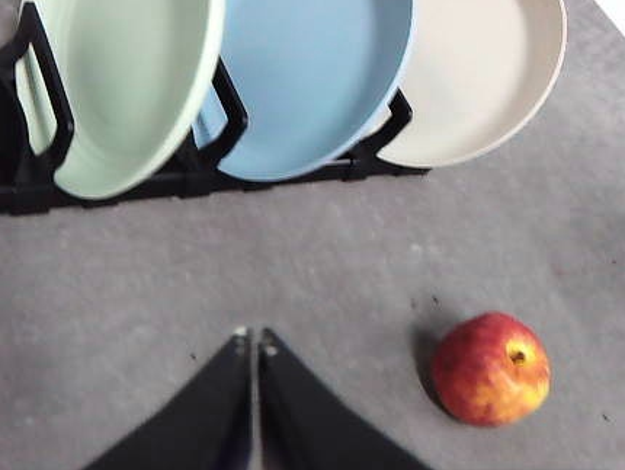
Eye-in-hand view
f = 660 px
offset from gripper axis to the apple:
Right by 15.5 centimeters, down by 17.5 centimeters.
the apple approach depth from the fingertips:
25.8 centimeters.
